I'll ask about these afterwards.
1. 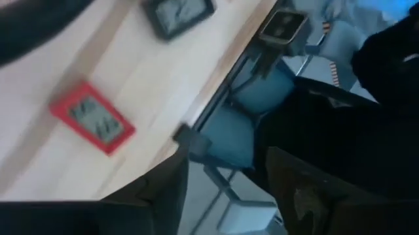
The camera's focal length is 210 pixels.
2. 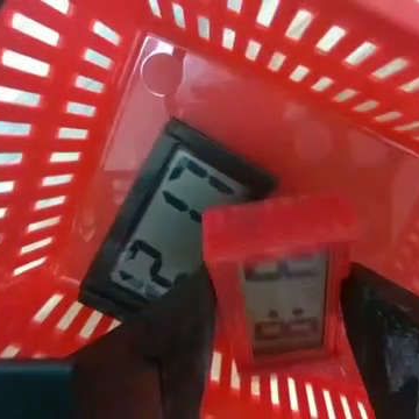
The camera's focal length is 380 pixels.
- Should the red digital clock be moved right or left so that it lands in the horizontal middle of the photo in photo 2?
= left
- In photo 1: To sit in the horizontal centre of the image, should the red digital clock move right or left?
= right
